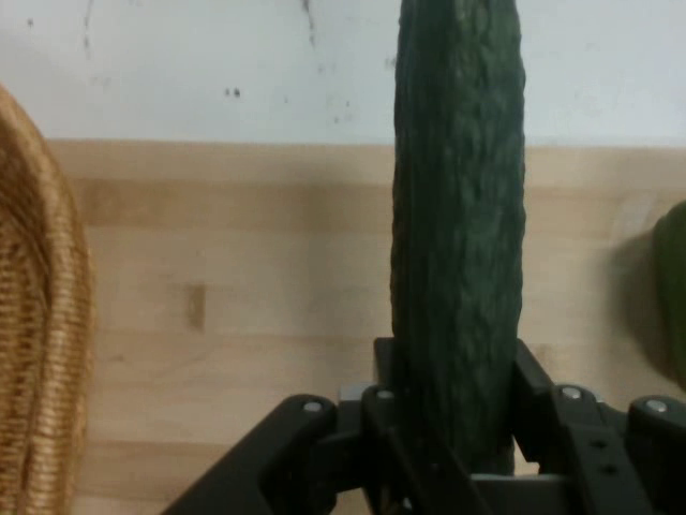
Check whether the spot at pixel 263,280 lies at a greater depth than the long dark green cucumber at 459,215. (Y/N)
Y
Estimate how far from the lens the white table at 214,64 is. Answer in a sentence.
I'd estimate 33.2 centimeters.
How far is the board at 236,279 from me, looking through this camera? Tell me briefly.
Maybe 29.8 centimeters.
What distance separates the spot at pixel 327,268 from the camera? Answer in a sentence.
The depth is 29.7 centimeters.
